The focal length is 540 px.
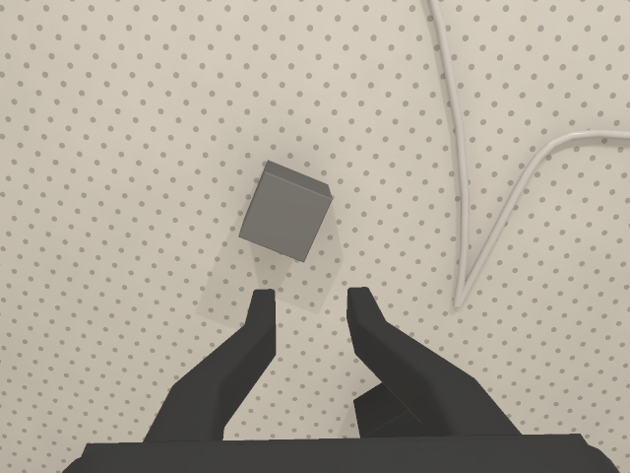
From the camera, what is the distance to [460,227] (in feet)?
0.961

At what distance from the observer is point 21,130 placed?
267mm

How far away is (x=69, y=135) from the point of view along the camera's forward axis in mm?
269

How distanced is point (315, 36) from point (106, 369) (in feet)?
0.721

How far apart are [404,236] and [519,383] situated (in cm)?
11.5

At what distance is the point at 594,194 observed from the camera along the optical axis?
0.953ft

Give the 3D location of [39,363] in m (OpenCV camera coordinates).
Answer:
(-0.163, 0.075, 0.307)

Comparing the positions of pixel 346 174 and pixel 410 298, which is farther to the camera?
pixel 410 298

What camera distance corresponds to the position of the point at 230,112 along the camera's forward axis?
0.884 ft

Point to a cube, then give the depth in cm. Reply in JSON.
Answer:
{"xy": [285, 211], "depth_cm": 25.1}

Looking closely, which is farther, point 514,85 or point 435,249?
point 435,249

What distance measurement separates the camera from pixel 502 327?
312 mm

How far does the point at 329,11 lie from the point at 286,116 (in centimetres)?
5.3

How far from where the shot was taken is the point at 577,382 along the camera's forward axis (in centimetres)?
32.4

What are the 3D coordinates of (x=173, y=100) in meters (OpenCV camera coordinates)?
(-0.071, -0.069, 0.266)

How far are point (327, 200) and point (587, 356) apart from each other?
0.185 m

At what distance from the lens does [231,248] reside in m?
0.291
